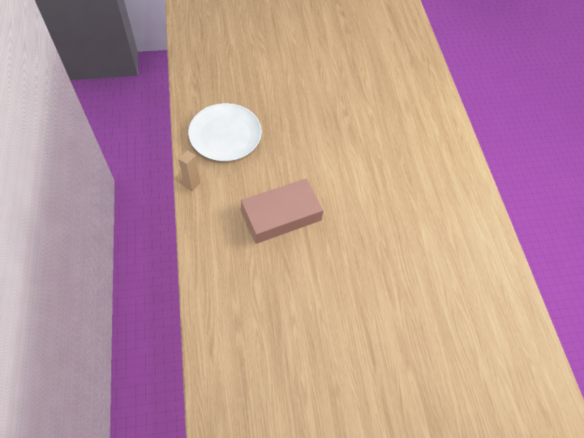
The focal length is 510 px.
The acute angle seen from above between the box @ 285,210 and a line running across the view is 24°.
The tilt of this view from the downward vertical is 29°.
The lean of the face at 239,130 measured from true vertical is 90°.
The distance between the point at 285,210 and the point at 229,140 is 19.9 centimeters.
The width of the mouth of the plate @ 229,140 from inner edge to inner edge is 13.2 centimeters.
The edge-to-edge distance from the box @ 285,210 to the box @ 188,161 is 9.2 centimeters.
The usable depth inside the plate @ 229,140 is 1.2 centimeters.
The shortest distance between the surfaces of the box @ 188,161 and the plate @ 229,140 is 4.4 centimeters.
